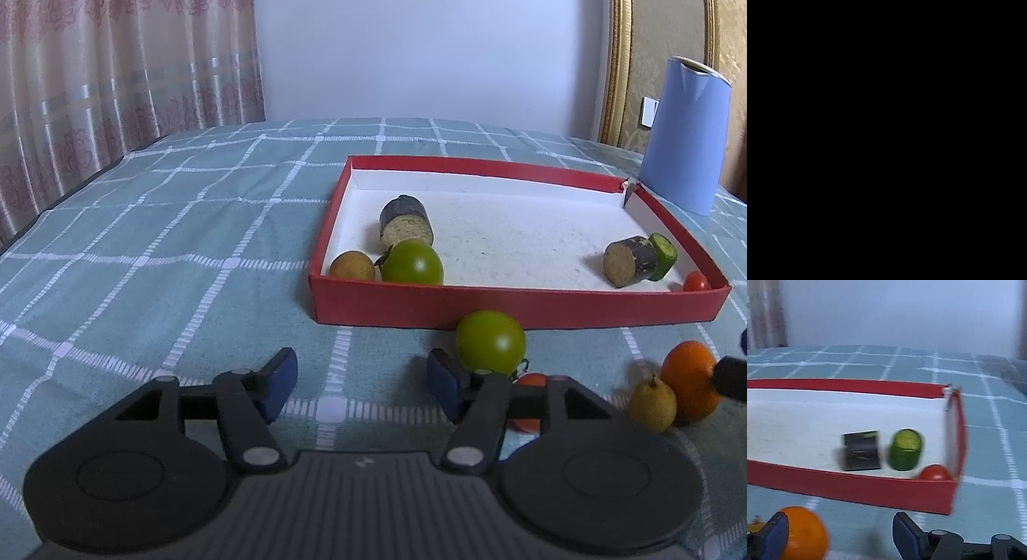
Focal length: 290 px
Can you measure the red tray seen at (828, 488) to point (995, 418), in metres? A rough figure will do.
approx. 0.25 m
Estimate depth: the orange seen at (803, 540). Give it in metres. A rough figure will do.
approx. 0.15 m
distance camera the red tray seen at (828, 488)
Give it in metres. A rough figure will do.
approx. 0.22 m
Please identify which of point (776, 369) and point (825, 302) is nearest the camera.
point (776, 369)
Roughly how far is the orange seen at (803, 540) from point (826, 338) in the actual scene, in metres? A rough figure will do.
approx. 1.27 m
